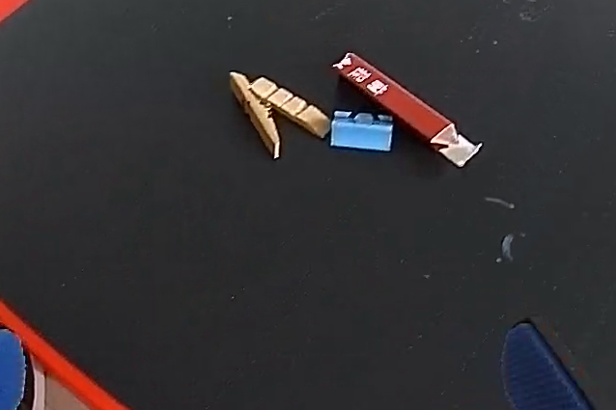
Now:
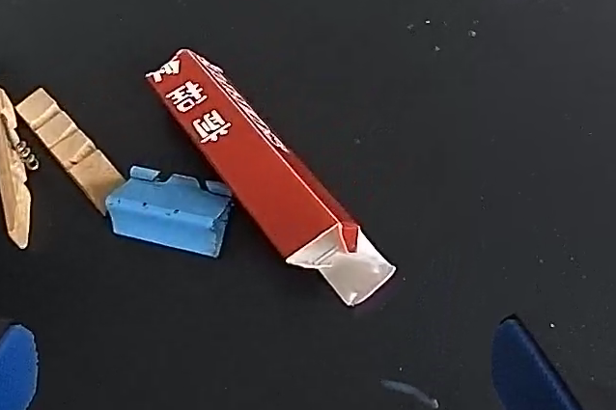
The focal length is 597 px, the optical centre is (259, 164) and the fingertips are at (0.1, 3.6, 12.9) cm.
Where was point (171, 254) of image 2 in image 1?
[363, 152]
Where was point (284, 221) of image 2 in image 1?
[426, 124]
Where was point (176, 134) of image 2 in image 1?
[357, 93]
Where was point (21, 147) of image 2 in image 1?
[264, 107]
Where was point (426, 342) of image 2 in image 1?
[501, 180]
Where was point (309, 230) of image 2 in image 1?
[438, 128]
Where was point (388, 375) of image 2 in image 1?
[486, 195]
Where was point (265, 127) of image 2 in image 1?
[402, 88]
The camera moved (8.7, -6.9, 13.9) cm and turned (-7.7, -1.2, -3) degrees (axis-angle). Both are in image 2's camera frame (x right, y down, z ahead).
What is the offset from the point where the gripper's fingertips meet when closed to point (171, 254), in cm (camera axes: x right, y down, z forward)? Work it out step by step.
In image 1: (363, 152)
Lens distortion: small
Corrected for the turn = (363, 152) rotated by (7.7, 1.2, 3) degrees = (380, 77)
Shift in x = 380 - 171 = 209 px
Pixels from centre = 380 - 259 = 121 px
Depth = (focal length * move right - pixels from centre * move ahead) / shift = (597 * 8.7 - 121 * 13.9) / 209 = (5193.9 - 1681.9) / 209 = 3512 / 209 = 16.8 cm
Right of the camera = (x - centre x) * depth / focal length = (171 - 259) * 16.8 / 597 = -2.5 cm
Down from the camera = (y - centre y) * depth / focal length = (254 - 164) * 16.8 / 597 = 2.5 cm
From the fingertips = (right, down, depth) - fingertips = (-2.5, 2.5, 16.8) - (0.1, 3.6, 12.9) = (-2.6, -1.1, 3.9) cm
Between the fingers? no
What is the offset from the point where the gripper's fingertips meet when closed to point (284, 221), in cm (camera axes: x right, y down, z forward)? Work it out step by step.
In image 1: (426, 124)
Lens distortion: small
Corrected for the turn = (426, 124) rotated by (7.7, 1.2, 3) degrees = (447, 51)
Shift in y = 51 - 221 = -170 px
Pixels from centre = 51 - 164 = -113 px
Depth = (focal length * move down - pixels from centre * move ahead) / shift = (597 * (-6.9) - (-113) * 13.9) / (-170) = (-4119.3 - (-1570.7)) / (-170) = -2548.6 / (-170) = 15.0 cm
Right of the camera = (x - centre x) * depth / focal length = (284 - 259) * 15.0 / 597 = 0.6 cm
Down from the camera = (y - centre y) * depth / focal length = (221 - 164) * 15.0 / 597 = 1.4 cm
From the fingertips = (right, down, depth) - fingertips = (0.6, 1.4, 15.0) - (0.1, 3.6, 12.9) = (0.5, -2.2, 2.1) cm
Between the fingers? no
